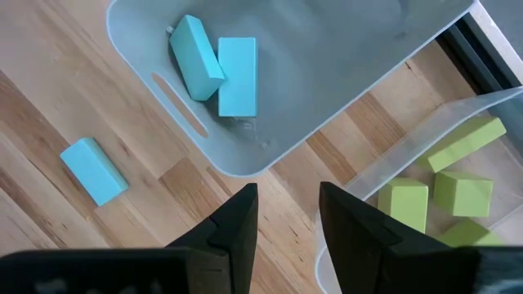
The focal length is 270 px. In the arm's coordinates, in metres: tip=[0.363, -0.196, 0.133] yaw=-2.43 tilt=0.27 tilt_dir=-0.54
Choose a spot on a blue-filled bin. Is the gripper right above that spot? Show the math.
Blue-filled bin: at (343, 49)
Going straight down, the gripper lands at: (290, 152)
Offset right in the image ≈ 0.045 m
Offset up in the image ≈ 0.092 m
Image right, in the arm's axes = (cos(yaw), sin(yaw)) = (cos(-2.43), sin(-2.43)) = (-0.757, -0.653)
Image up, in the arm's axes = (-sin(yaw), cos(yaw)) = (0.653, -0.757)
Move = offset right * image right + offset up * image up = 0.045 * (-0.757, -0.653) + 0.092 * (0.653, -0.757) = (0.026, -0.099) m
New position = tip + move = (0.363, -0.196) + (0.026, -0.099) = (0.389, -0.295) m
Length of the move = sqrt(0.026^2 + (-0.099)^2) = 0.102 m
Lined up (within 0.02 m)? 0.102 >= 0.02, so no
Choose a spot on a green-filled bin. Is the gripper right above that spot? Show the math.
Green-filled bin: at (488, 104)
Going straight down, the gripper lands at: (290, 152)
Offset right in the image ≈ 0.129 m
Offset up in the image ≈ 0.041 m
Image right, in the arm's axes = (cos(yaw), sin(yaw)) = (cos(-2.43), sin(-2.43)) = (-0.757, -0.653)
Image up, in the arm's axes = (-sin(yaw), cos(yaw)) = (0.653, -0.757)
Move = offset right * image right + offset up * image up = 0.129 * (-0.757, -0.653) + 0.041 * (0.653, -0.757) = (-0.071, -0.115) m
New position = tip + move = (0.363, -0.196) + (-0.071, -0.115) = (0.292, -0.311) m
Length of the move = sqrt((-0.071)^2 + (-0.115)^2) = 0.135 m
Lined up (within 0.02 m)? 0.135 >= 0.02, so no
